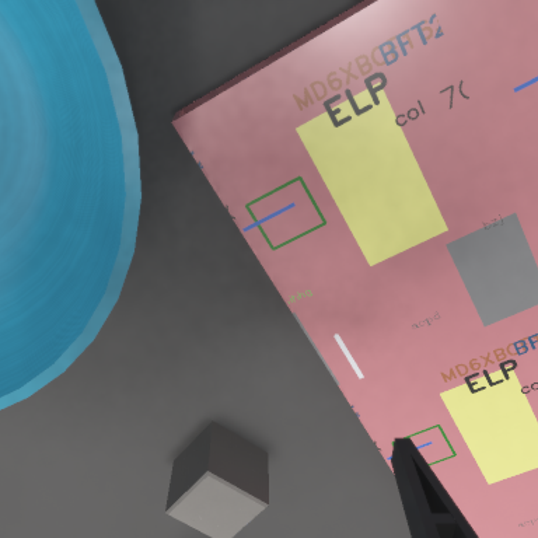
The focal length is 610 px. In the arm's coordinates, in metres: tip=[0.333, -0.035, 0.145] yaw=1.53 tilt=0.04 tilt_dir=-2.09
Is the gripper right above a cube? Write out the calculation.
Cube: pixel (219, 482)
Spot straight below the gripper: (209, 290)
Offset right in the image ≈ 0.003 m
Offset up in the image ≈ -0.052 m
Image right, in the arm's axes = (cos(yaw), sin(yaw)) = (cos(1.53), sin(1.53)) = (0.041, 0.999)
Image up, in the arm's axes = (-sin(yaw), cos(yaw)) = (-0.999, 0.041)
Move = offset right × image right + offset up × image up = 0.003 × (0.041, 0.999) + (-0.052) × (-0.999, 0.041) = (0.052, 0.001) m
Goal = tip + move = (0.333, -0.035) + (0.052, 0.001) = (0.385, -0.034) m
Length of the move = √(0.052² + 0.001²) = 0.052 m
Lined up (within 0.02 m)? 0.052 ≥ 0.02, so no
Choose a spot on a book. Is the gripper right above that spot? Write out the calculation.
Book: pixel (433, 233)
Spot straight below the gripper: (209, 290)
Offset right in the image ≈ 0.057 m
Offset up in the image ≈ 0.023 m
Image right, in the arm's axes = (cos(yaw), sin(yaw)) = (cos(1.53), sin(1.53)) = (0.041, 0.999)
Image up, in the arm's axes = (-sin(yaw), cos(yaw)) = (-0.999, 0.041)
Move = offset right × image right + offset up × image up = 0.057 × (0.041, 0.999) + 0.023 × (-0.999, 0.041) = (-0.021, 0.058) m
Goal = tip + move = (0.333, -0.035) + (-0.021, 0.058) = (0.312, 0.023) m
Length of the move = √((-0.021)² + 0.058²) = 0.062 m
Lined up (within 0.02 m)? 0.062 ≥ 0.02, so no
